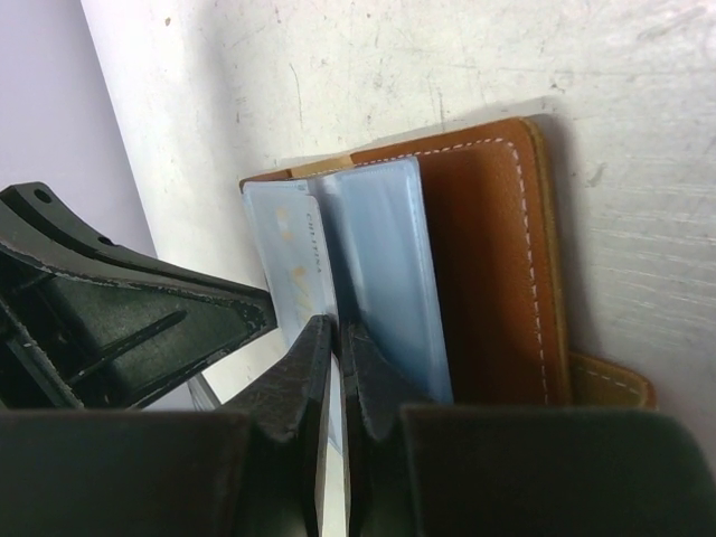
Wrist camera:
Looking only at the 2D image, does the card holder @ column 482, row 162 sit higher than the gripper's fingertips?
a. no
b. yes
b
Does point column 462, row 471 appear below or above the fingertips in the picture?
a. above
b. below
b
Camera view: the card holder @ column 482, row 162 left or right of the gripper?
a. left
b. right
b
